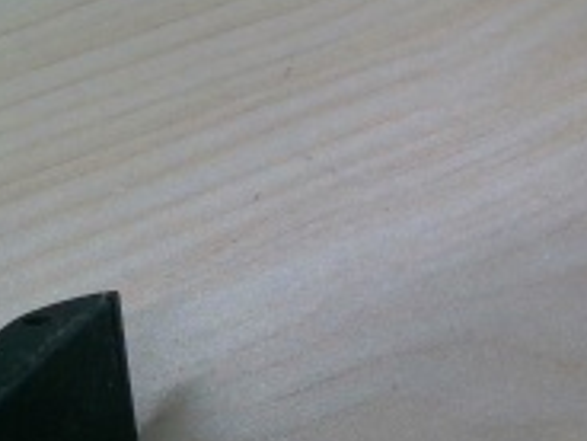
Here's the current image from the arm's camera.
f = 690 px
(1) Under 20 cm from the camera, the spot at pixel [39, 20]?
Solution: Yes
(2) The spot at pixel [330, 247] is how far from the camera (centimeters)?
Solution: 11.2
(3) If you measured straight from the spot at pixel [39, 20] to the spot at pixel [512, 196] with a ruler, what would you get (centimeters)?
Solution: 9.8
